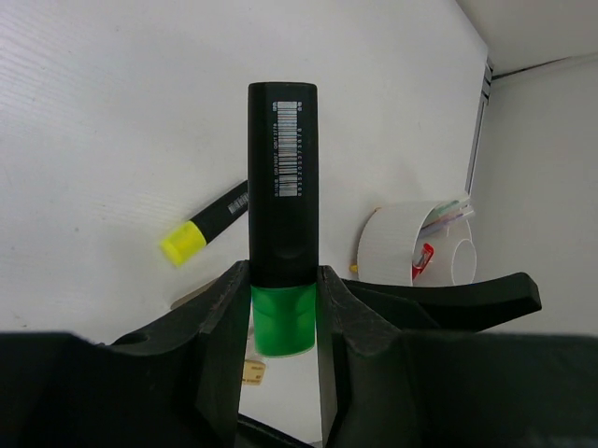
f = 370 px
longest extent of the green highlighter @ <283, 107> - 10 cm
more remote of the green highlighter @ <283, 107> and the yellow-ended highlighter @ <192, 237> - The yellow-ended highlighter
